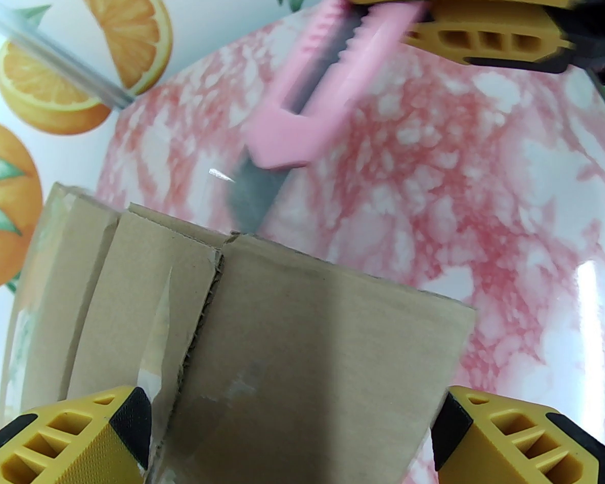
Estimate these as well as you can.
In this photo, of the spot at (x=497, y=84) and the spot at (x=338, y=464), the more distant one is the spot at (x=497, y=84).
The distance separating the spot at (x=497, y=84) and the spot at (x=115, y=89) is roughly 66 cm.
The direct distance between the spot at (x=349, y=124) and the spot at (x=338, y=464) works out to 29 cm.
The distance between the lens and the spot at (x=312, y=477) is 7 cm.
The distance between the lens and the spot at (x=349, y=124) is 30 cm.
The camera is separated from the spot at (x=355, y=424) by 7 cm.
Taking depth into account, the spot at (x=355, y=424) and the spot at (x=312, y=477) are 2 cm apart.
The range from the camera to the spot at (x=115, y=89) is 56 cm.
